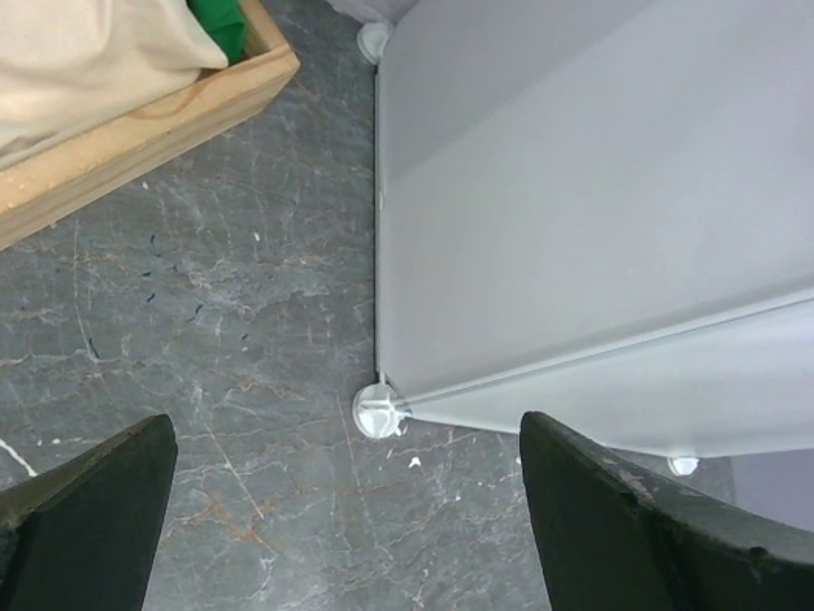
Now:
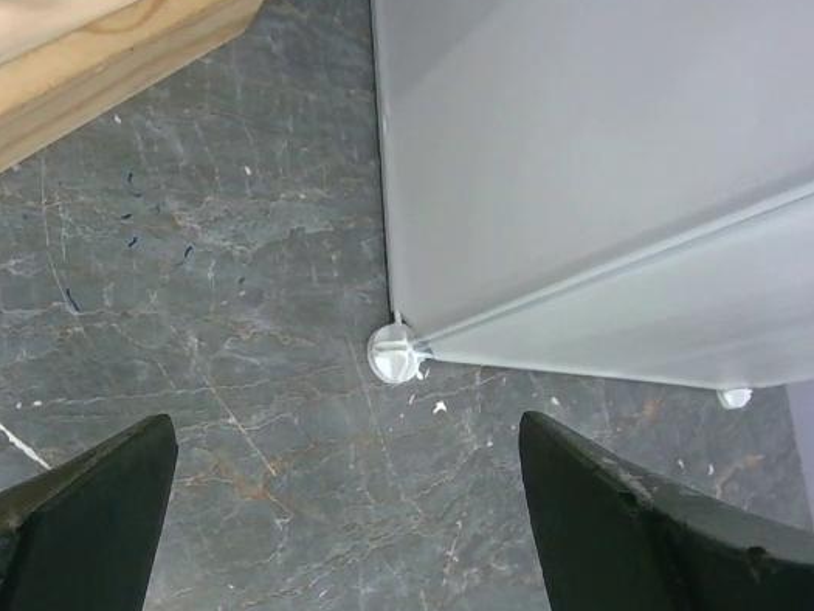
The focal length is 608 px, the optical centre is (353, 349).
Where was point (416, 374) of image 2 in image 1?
[395, 431]
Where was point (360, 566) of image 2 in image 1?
[334, 607]
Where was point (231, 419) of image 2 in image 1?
[227, 464]
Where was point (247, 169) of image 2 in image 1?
[256, 236]
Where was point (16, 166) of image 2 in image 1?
[53, 225]
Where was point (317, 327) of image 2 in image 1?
[309, 383]
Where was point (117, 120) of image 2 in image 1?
[144, 186]
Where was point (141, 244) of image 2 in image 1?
[158, 299]
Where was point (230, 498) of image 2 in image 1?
[221, 538]
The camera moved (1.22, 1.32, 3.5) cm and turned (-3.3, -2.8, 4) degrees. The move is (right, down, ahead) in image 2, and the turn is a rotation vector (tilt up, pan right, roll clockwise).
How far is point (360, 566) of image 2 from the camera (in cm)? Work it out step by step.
Same point in image 1: (334, 607)
Lens distortion: small
Corrected for the turn = (334, 607) rotated by (3.3, 2.8, -4) degrees = (380, 566)
Parallax in x = 380 - 360 = 20 px
Pixels from centre = 380 - 353 = 27 px
Depth = (focal length * move right - pixels from centre * move ahead) / parallax = (608 * 1.22 - 27 * 3.5) / 20 = (741.76 - 94.5) / 20 = 647.26 / 20 = 32.4 cm
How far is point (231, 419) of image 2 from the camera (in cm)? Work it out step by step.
Same point in image 1: (227, 464)
Lens distortion: small
Corrected for the turn = (227, 464) rotated by (3.3, 2.8, -4) degrees = (266, 435)
Parallax in x = 266 - 231 = 35 px
Pixels from centre = 266 - 353 = -87 px
Depth = (focal length * move right - pixels from centre * move ahead) / parallax = (608 * 1.22 - (-87) * 3.5) / 35 = (741.76 - (-304.5)) / 35 = 1046.26 / 35 = 29.9 cm
